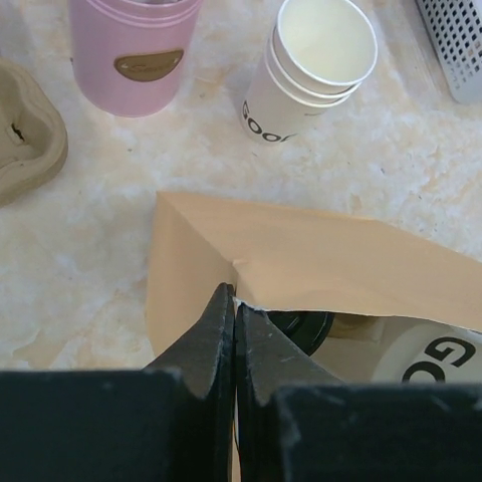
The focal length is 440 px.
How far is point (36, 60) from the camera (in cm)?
41.9
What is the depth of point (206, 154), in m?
0.449
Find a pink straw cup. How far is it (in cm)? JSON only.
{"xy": [133, 35], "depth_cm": 31.7}
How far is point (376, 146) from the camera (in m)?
0.513
